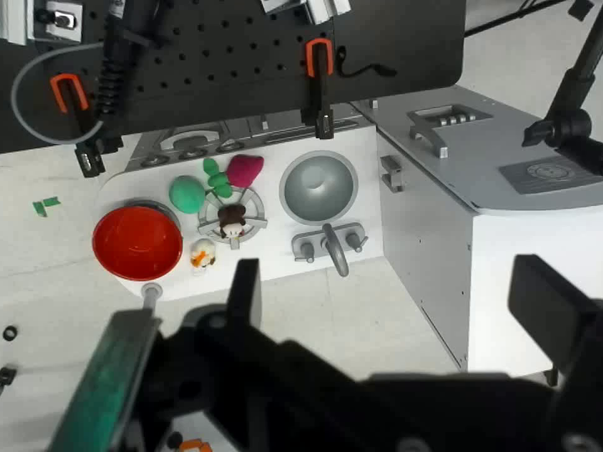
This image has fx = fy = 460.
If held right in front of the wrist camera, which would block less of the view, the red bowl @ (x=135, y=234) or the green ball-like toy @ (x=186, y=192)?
the green ball-like toy
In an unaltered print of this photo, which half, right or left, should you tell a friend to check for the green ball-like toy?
left
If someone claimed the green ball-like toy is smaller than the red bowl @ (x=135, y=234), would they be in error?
no
